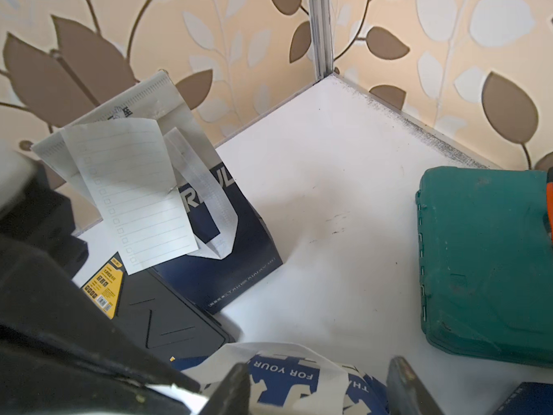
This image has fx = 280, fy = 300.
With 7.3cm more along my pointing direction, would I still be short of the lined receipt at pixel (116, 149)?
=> Yep
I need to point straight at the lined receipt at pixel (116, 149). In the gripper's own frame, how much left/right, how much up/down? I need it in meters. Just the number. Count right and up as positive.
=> -0.168, 0.035
